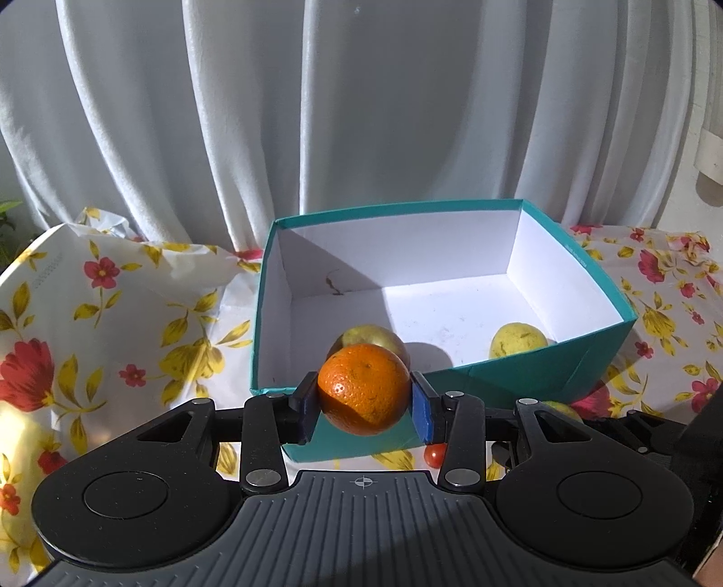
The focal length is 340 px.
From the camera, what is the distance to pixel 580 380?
236 millimetres

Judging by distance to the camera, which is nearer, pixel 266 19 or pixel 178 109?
pixel 266 19

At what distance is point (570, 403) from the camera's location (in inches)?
10.51

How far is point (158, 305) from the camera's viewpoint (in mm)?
341

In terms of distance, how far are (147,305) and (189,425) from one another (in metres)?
0.324

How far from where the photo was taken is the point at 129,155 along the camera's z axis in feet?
1.074

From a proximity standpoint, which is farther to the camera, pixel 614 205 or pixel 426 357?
pixel 614 205

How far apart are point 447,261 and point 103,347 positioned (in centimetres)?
40.2

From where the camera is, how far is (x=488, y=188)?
18.81 inches

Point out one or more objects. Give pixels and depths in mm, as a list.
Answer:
- teal box (583, 266): 267 mm
- crumpled floral plastic bag (90, 280): 283 mm

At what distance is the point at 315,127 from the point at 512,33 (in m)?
0.294

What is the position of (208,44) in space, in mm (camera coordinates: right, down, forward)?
(-159, -264, 249)

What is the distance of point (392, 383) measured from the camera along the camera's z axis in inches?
4.83

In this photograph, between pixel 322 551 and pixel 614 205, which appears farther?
pixel 614 205

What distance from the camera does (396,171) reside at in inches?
17.39

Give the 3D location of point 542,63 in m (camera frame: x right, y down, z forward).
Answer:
(0.255, -0.333, 0.341)

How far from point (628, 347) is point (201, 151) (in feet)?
1.950

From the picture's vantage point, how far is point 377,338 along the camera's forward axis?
271 mm
